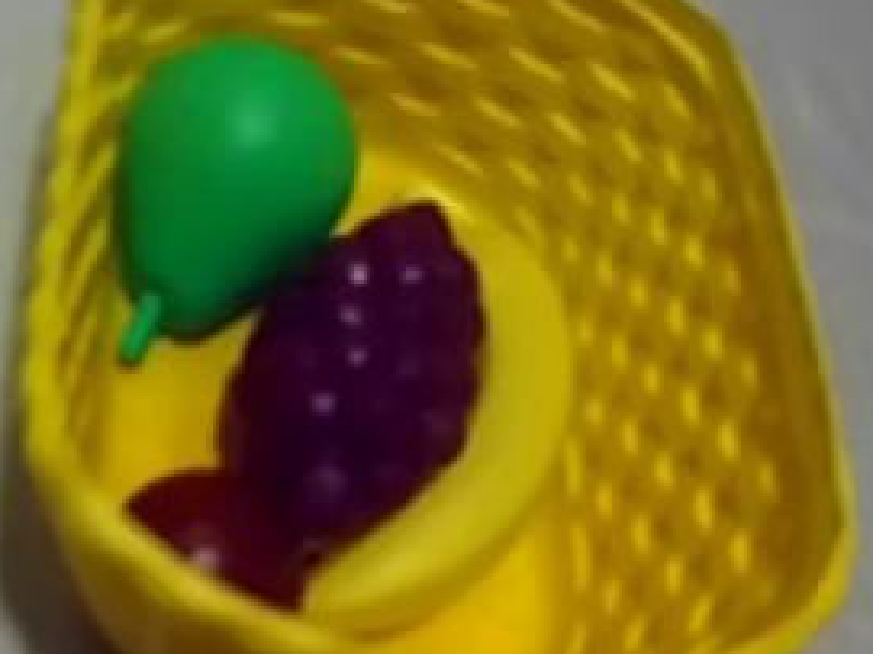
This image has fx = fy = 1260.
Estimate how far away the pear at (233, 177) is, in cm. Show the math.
Real size ≈ 7.5 cm
Edge pixels: (233, 37), (233, 320)
Apparent size = 320 − 37 = 283 px
Depth = focal length × real size / apparent size = 1260 × 7.5 / 283 = 33.4 cm
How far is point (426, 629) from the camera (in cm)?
32.4
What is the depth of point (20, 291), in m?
0.34
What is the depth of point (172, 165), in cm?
30.9
